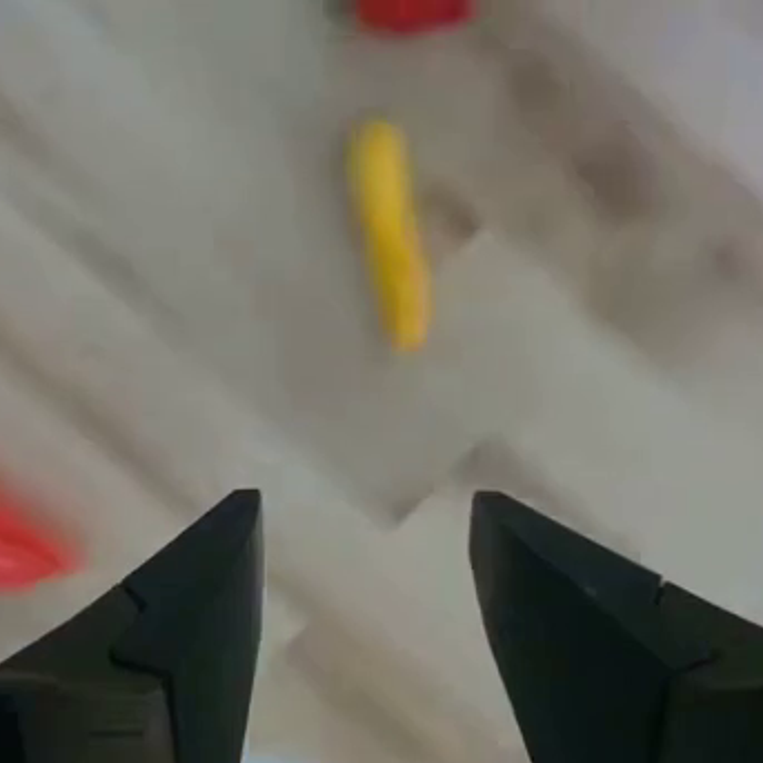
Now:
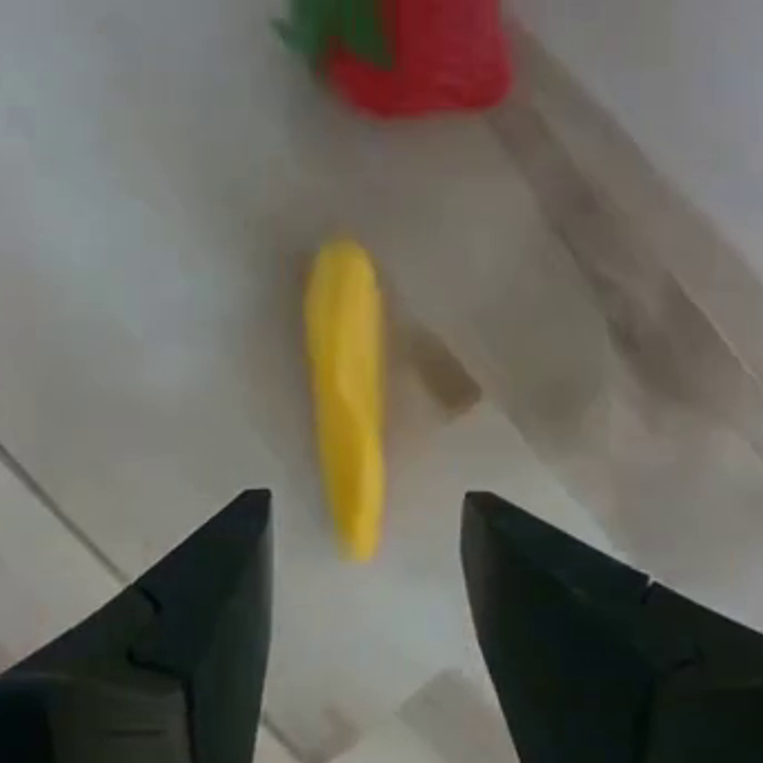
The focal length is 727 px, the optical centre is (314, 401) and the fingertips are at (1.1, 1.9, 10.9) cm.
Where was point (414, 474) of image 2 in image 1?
[445, 284]
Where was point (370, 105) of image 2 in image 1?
[385, 24]
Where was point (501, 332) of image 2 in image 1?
[491, 176]
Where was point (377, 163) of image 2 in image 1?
[390, 67]
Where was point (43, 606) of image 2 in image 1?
[192, 416]
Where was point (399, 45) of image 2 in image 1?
out of view
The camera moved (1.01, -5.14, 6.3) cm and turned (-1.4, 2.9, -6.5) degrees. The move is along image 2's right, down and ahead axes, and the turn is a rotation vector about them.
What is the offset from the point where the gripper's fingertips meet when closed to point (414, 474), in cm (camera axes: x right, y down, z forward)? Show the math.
In image 1: (445, 284)
Lens distortion: small
Corrected for the turn = (445, 284) rotated by (1.4, -2.9, 6.5) degrees = (421, 280)
Parallax in y = 280 - 474 = -194 px
Pixels from centre = 280 - 401 = -121 px
Depth = (focal length · move down - pixels from centre · move ahead) / parallax = (727 · (-5.14) - (-121) · 6.3) / (-194) = (-3736.78 - (-762.3)) / (-194) = -2974.48 / (-194) = 15.3 cm
Right of the camera = (x - centre x) · depth / focal length = (414 - 314) · 15.3 / 727 = 2.1 cm
Down from the camera = (y - centre y) · depth / focal length = (474 - 401) · 15.3 / 727 = 1.5 cm
Offset = (right, down, depth) - fingertips = (2.1, 1.5, 15.3) - (1.1, 1.9, 10.9) = (1.0, -0.4, 4.4) cm
Would closing now pinch that exact spot? no
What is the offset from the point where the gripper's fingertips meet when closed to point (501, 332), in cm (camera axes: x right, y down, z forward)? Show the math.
In image 1: (491, 176)
Lens distortion: small
Corrected for the turn = (491, 176) rotated by (1.4, -2.9, 6.5) degrees = (479, 179)
Parallax in y = 179 - 332 = -153 px
Pixels from centre = 179 - 401 = -222 px
Depth = (focal length · move down - pixels from centre · move ahead) / parallax = (727 · (-5.14) - (-222) · 6.3) / (-153) = (-3736.78 - (-1398.6)) / (-153) = -2338.18 / (-153) = 15.3 cm
Right of the camera = (x - centre x) · depth / focal length = (501 - 314) · 15.3 / 727 = 3.9 cm
Down from the camera = (y - centre y) · depth / focal length = (332 - 401) · 15.3 / 727 = -1.5 cm
Offset = (right, down, depth) - fingertips = (3.9, -1.5, 15.3) - (1.1, 1.9, 10.9) = (2.8, -3.4, 4.4) cm
Would closing now pinch that exact spot? no
